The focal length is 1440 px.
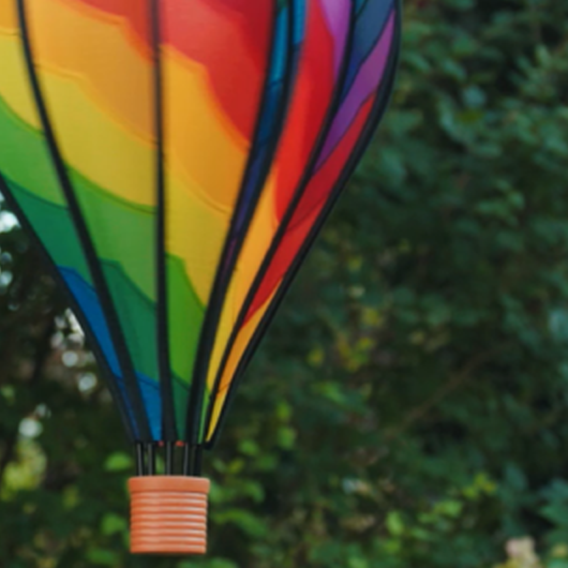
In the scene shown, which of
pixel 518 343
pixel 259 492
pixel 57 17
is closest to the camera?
pixel 57 17

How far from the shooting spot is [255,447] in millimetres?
2968

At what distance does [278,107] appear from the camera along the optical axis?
1.38 meters

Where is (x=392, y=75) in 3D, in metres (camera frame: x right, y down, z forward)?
(0.12, -0.23, 1.58)

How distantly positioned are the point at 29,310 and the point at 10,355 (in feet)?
0.45

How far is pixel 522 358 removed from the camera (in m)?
3.51

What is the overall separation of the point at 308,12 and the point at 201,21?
0.38 ft

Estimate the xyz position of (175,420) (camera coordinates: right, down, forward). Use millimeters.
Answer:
(-107, 135, 1421)

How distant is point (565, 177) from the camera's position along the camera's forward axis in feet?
10.6

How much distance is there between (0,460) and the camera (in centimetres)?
326

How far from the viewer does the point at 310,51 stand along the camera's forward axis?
139 centimetres

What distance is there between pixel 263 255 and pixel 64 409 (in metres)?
1.83

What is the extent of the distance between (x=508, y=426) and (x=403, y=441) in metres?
0.32

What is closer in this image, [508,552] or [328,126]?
[328,126]

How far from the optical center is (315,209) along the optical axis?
1.50 m

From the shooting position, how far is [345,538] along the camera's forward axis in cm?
338

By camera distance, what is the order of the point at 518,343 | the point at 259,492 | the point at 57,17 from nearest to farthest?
the point at 57,17 < the point at 259,492 < the point at 518,343

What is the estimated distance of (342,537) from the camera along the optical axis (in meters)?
3.36

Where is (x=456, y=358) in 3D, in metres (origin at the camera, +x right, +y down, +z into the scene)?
(0.42, 0.18, 3.55)

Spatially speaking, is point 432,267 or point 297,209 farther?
point 432,267

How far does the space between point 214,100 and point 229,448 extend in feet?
6.78

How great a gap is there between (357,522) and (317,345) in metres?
0.44

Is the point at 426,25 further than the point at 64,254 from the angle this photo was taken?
Yes
